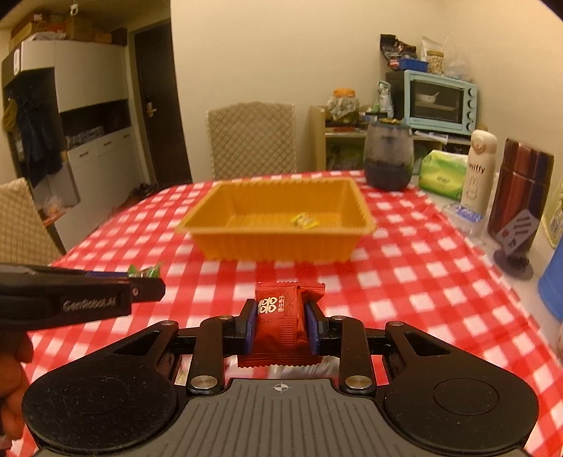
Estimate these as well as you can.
1. Please report the distance between the lens and the spot at pixel (238, 228). Answer in cm.
33.6 cm
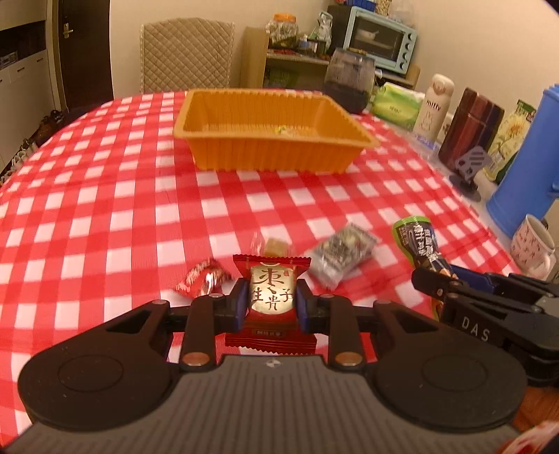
2. Please report the distance between the lens and the spot at pixel (208, 42). Answer in cm.
94.8 cm
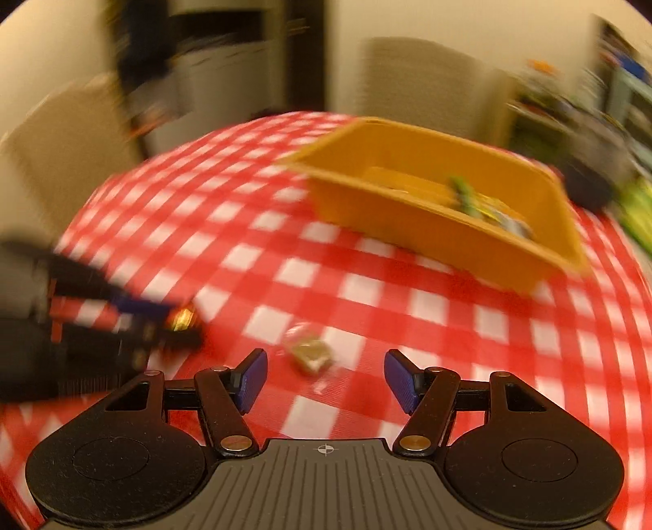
3. Please report the distance between the lens and the spot at pixel (382, 229). Answer in cm.
26.1 cm
